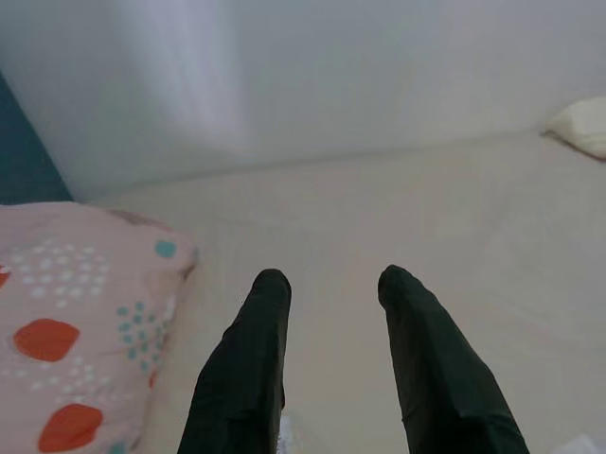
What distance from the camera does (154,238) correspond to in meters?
0.66

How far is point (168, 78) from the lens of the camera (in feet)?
2.75

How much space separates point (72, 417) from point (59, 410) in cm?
1.5

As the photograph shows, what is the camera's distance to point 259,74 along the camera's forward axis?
85.7 centimetres

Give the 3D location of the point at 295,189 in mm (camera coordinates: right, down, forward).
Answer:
(-21, -85, 876)

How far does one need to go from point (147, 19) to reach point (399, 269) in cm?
87.8

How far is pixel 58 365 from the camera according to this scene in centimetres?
42.3

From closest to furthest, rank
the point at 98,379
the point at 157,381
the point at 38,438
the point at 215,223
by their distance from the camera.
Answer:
the point at 38,438, the point at 98,379, the point at 157,381, the point at 215,223

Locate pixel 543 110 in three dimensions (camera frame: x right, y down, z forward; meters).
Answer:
(0.617, -0.303, 0.990)

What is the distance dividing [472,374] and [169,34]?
0.90 metres

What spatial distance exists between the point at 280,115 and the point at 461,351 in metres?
0.89

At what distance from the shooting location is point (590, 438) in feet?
1.38

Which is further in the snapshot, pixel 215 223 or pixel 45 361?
pixel 215 223

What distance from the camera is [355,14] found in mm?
815

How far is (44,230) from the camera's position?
55.1cm

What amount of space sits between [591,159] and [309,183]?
65.0 centimetres

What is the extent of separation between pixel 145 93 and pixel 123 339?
22.83 inches

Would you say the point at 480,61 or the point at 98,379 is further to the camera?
the point at 480,61

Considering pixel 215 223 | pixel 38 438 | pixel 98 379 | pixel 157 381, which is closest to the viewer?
pixel 38 438

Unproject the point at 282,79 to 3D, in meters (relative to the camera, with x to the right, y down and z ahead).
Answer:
(-0.050, -0.332, 0.869)

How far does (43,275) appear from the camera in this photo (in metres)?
0.49

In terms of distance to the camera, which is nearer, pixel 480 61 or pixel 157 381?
pixel 157 381

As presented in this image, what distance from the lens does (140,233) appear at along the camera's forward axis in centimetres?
65.1
